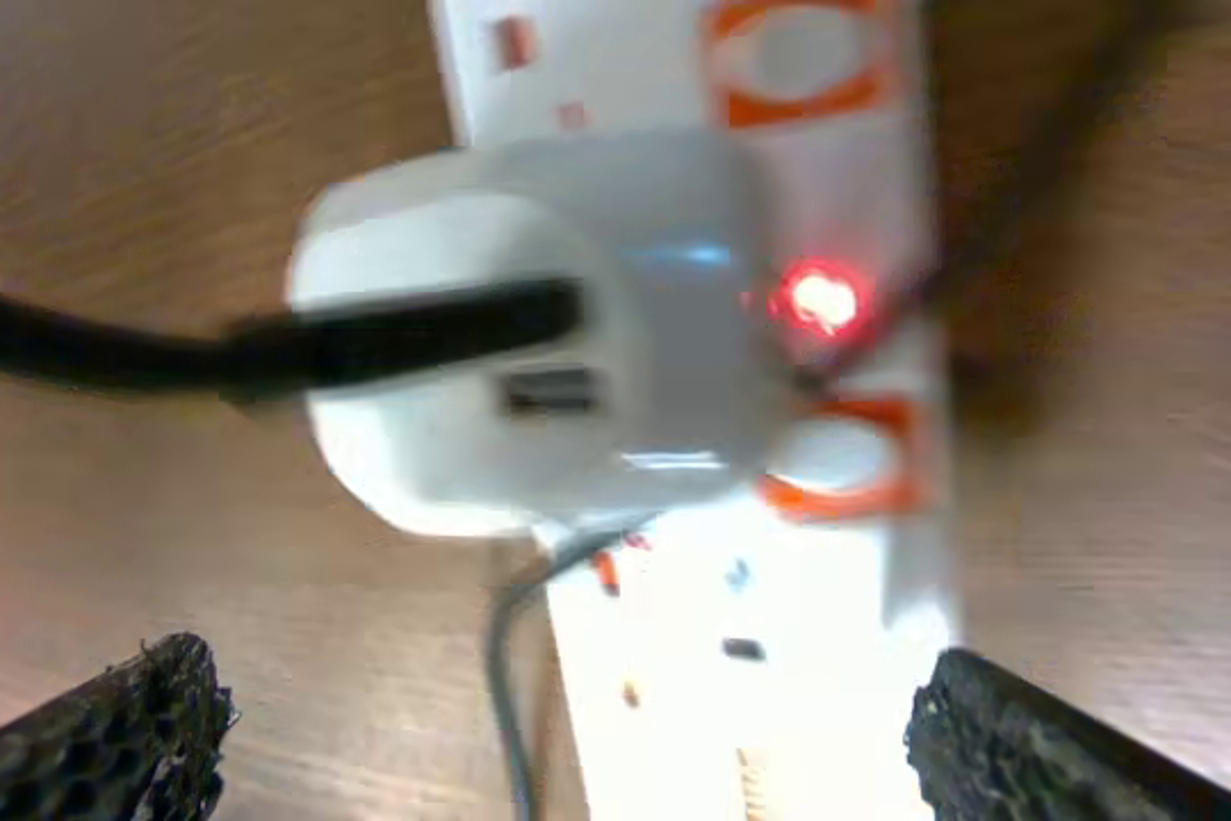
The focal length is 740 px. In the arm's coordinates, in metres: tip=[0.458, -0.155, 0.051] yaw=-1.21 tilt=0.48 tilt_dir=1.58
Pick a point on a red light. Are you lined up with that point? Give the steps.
Red light: at (824, 297)
Going straight down, the gripper lands at: (659, 577)
Error right in the picture ≈ 0.022 m
Error up in the picture ≈ 0.047 m
Picture right, in the arm's axes = (cos(yaw), sin(yaw)) = (cos(-1.21), sin(-1.21)) = (0.353, -0.936)
Picture up, in the arm's axes = (-sin(yaw), cos(yaw)) = (0.936, 0.353)
Move = error right * picture right + error up * picture up = 0.022 * (0.353, -0.936) + 0.047 * (0.936, 0.353) = (0.052, -0.004) m
Goal = tip + move = (0.458, -0.155) + (0.052, -0.004) = (0.510, -0.159) m
Distance to move = sqrt(0.052^2 + (-0.004)^2) = 0.052 m
Lined up (within 0.02 m)? 0.052 >= 0.02, so no
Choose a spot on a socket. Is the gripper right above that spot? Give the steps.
Socket: at (746, 651)
Going straight down, the gripper lands at: (659, 577)
Error right in the picture ≈ 0.016 m
Error up in the picture ≈ -0.009 m
Picture right, in the arm's axes = (cos(yaw), sin(yaw)) = (cos(-1.21), sin(-1.21)) = (0.353, -0.936)
Picture up, in the arm's axes = (-sin(yaw), cos(yaw)) = (0.936, 0.353)
Move = error right * picture right + error up * picture up = 0.016 * (0.353, -0.936) + (-0.009) * (0.936, 0.353) = (-0.003, -0.018) m
Goal = tip + move = (0.458, -0.155) + (-0.003, -0.018) = (0.455, -0.173) m
Distance to move = sqrt((-0.003)^2 + (-0.018)^2) = 0.018 m
Lined up (within 0.02 m)? 0.018 < 0.02, so yes
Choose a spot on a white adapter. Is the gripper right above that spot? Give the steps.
White adapter: at (502, 452)
Going straight down, the gripper lands at: (659, 577)
Error right in the picture ≈ -0.008 m
Error up in the picture ≈ 0.030 m
Picture right, in the arm's axes = (cos(yaw), sin(yaw)) = (cos(-1.21), sin(-1.21)) = (0.353, -0.936)
Picture up, in the arm's axes = (-sin(yaw), cos(yaw)) = (0.936, 0.353)
Move = error right * picture right + error up * picture up = -0.008 * (0.353, -0.936) + 0.030 * (0.936, 0.353) = (0.025, 0.018) m
Goal = tip + move = (0.458, -0.155) + (0.025, 0.018) = (0.483, -0.137) m
Distance to move = sqrt(0.025^2 + 0.018^2) = 0.031 m
Lined up (within 0.02 m)? 0.031 >= 0.02, so no
